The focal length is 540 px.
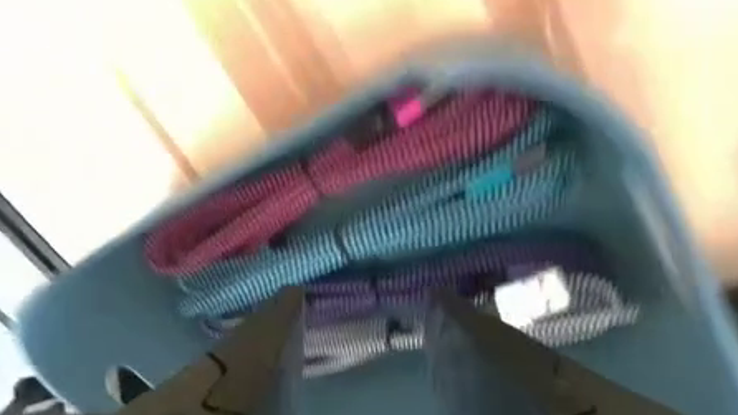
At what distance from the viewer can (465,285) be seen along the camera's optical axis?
0.660 ft

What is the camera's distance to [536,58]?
0.17 metres

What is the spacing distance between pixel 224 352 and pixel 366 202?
12.1 centimetres

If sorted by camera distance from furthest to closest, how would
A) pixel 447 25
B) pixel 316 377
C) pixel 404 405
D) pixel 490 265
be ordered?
pixel 316 377
pixel 404 405
pixel 490 265
pixel 447 25

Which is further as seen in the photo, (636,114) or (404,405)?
(404,405)

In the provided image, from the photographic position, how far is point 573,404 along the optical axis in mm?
64

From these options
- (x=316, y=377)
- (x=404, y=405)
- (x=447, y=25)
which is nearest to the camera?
(x=447, y=25)

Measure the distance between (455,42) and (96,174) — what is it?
0.546 ft

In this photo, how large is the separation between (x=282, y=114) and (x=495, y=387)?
0.485 ft

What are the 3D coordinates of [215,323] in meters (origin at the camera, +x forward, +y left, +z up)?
(0.238, 0.069, -0.052)

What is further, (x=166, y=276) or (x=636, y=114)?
(x=166, y=276)

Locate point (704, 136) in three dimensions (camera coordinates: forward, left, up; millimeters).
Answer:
(179, -104, 22)

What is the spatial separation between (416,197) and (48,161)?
0.564 ft

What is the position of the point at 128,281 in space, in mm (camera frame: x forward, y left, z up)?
(218, 102, -31)

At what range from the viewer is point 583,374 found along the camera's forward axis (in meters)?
0.07

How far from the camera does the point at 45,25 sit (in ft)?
0.65

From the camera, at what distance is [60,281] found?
0.19 meters

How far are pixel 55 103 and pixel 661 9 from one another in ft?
0.73

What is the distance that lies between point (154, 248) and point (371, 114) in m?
0.10

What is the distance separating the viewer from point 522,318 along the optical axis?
20.0 centimetres

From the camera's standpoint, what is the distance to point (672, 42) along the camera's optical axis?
0.17 m

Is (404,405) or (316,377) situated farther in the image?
(316,377)

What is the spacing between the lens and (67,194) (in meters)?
0.24
